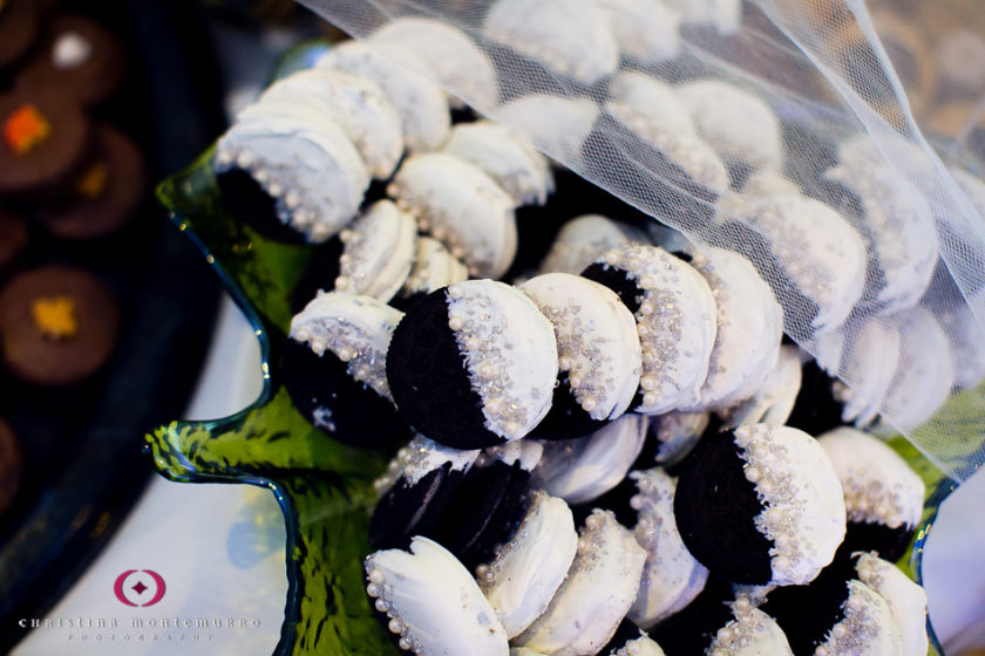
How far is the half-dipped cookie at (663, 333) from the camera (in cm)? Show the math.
Opposite edges: (628, 244), (690, 404)
Physical span ≈ 4.8 cm
Span in the image = √((690 − 628)² + (404 − 244)²) = 172 px
Focal length ≈ 1570 px
Depth = focal length × physical span / span in the image = 1570 × 4.8 / 172 = 43.8 cm
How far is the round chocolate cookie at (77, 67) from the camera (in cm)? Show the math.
Opposite edges: (83, 16), (36, 88)
Physical span ≈ 3.4 cm
Span in the image = √((83 − 36)² + (88 − 16)²) = 86 px
Depth = focal length × physical span / span in the image = 1570 × 3.4 / 86 = 62.1 cm
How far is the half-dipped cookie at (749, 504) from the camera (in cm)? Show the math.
Opposite edges: (672, 504), (845, 504)
Physical span ≈ 4.7 cm
Span in the image = 845 − 672 = 173 px
Depth = focal length × physical span / span in the image = 1570 × 4.7 / 173 = 42.7 cm
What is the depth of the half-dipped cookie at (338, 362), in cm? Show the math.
Opposite edges: (347, 293), (347, 444)
Physical span ≈ 4.3 cm
Span in the image = 444 − 293 = 151 px
Depth = focal length × physical span / span in the image = 1570 × 4.3 / 151 = 44.7 cm
